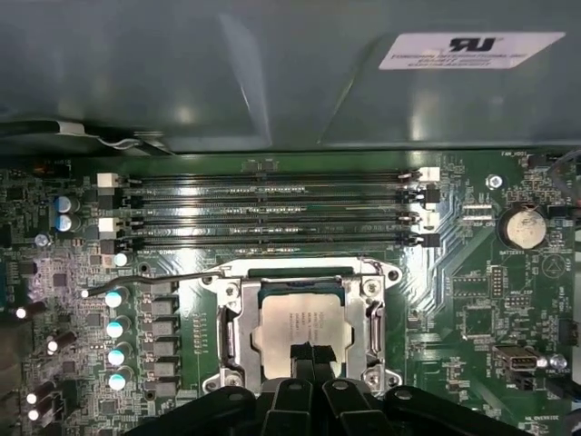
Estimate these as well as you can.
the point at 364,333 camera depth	18 centimetres
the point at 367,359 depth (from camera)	18 centimetres
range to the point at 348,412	10 centimetres
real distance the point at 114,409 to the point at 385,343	15 centimetres
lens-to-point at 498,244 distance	19 centimetres
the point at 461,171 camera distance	18 centimetres
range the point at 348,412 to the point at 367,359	9 centimetres
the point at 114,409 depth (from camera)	19 centimetres
